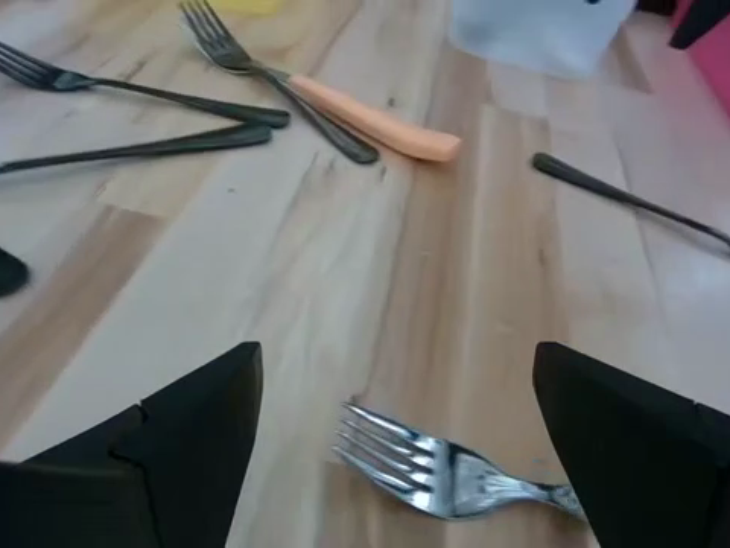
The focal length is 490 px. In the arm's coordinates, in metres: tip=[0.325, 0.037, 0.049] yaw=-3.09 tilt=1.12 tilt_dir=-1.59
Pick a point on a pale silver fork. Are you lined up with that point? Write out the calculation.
Pale silver fork: at (434, 468)
Where the gripper would land if it went straight down: (362, 469)
Offset right in the image: about 0.022 m
Offset up in the image: about 0.001 m
Image right, in the arm's axes = (cos(yaw), sin(yaw)) = (cos(-3.09), sin(-3.09)) = (-0.999, -0.052)
Image up, in the arm's axes = (-sin(yaw), cos(yaw)) = (0.052, -0.999)
Move = offset right * image right + offset up * image up = 0.022 * (-0.999, -0.052) + 0.001 * (0.052, -0.999) = (-0.022, -0.002) m
Target = tip + move = (0.325, 0.037) + (-0.022, -0.002) = (0.303, 0.035) m
Length of the move = sqrt((-0.022)^2 + (-0.002)^2) = 0.022 m
Lined up (within 0.02 m)? 0.022 >= 0.02, so no
